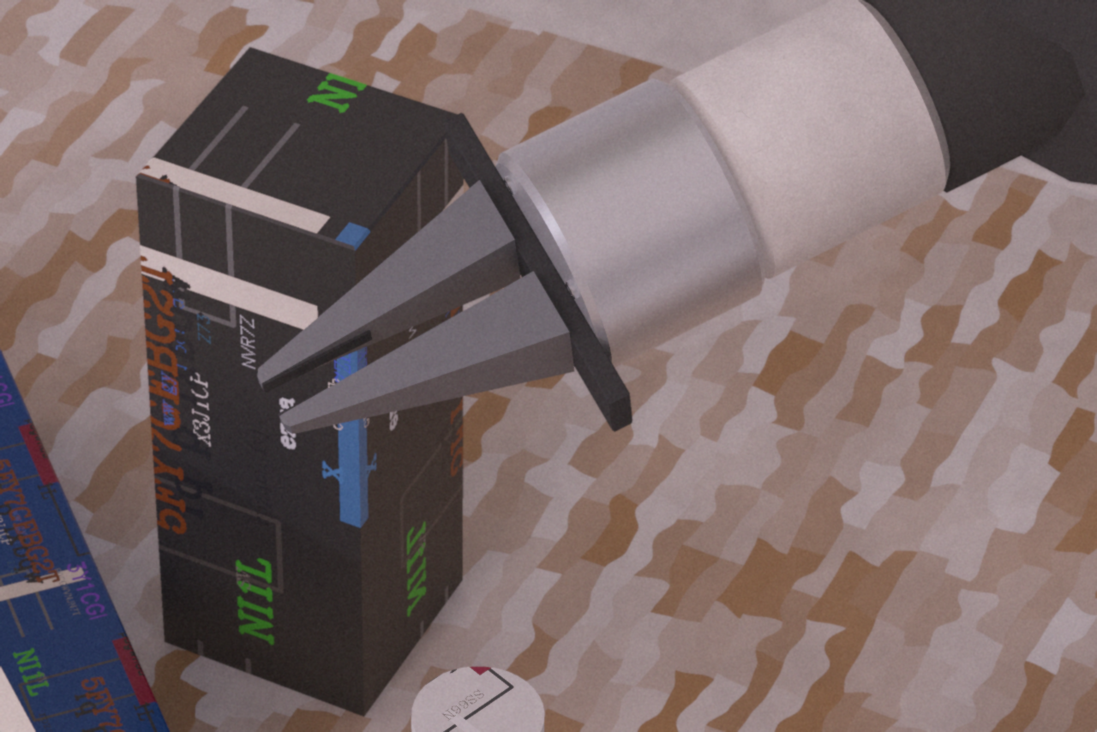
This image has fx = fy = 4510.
Checking: how far is point (972,30) from my camera right now (feet)? -> Somewhere near 3.8 feet.
Does the camera see point (1003,171) from a shorter distance than point (370,596)? (yes/no) -> no
What's the range from the camera to the box at pixel (224,292) (feet)? -> The depth is 4.1 feet.
